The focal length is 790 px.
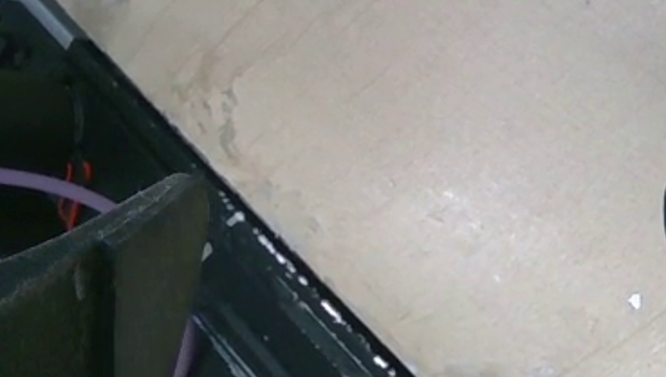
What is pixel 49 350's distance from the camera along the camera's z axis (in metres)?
0.099

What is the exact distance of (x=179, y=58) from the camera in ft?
1.499

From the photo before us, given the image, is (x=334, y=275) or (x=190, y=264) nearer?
(x=190, y=264)

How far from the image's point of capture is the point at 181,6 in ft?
1.492

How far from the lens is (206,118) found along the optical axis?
44.6 centimetres

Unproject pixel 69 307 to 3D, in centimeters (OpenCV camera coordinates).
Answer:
(-3.2, 1.4, 10.3)

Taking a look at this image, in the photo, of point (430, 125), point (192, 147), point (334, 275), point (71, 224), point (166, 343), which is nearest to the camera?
point (166, 343)

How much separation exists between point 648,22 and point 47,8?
14.98 inches

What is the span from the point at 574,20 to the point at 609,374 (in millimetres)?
150

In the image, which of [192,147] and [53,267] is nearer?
[53,267]

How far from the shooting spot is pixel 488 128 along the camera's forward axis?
34.9 centimetres

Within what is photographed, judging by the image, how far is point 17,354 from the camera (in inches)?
3.60

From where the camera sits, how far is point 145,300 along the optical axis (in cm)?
12.7

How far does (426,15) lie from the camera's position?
365 mm

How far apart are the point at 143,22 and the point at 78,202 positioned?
0.362 ft

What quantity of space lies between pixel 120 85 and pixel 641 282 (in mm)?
318

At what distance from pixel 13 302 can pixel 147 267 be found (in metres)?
0.034

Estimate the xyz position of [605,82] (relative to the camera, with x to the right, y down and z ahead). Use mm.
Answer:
(115, -45, 317)

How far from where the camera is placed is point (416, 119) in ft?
1.215

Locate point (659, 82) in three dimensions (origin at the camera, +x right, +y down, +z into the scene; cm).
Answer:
(13.4, -4.3, 30.4)

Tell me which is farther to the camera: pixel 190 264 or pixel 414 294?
pixel 414 294

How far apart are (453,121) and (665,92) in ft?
0.318

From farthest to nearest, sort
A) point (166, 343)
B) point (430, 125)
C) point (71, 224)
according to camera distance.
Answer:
point (71, 224), point (430, 125), point (166, 343)
